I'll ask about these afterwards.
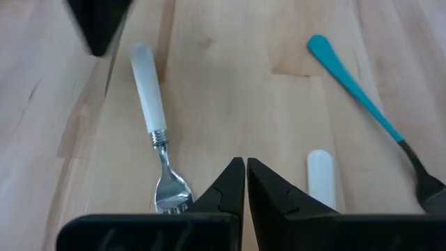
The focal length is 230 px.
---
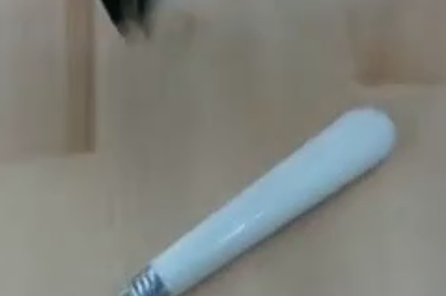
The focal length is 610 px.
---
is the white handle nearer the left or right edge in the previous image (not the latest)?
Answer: left
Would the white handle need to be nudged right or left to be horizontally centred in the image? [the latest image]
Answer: left
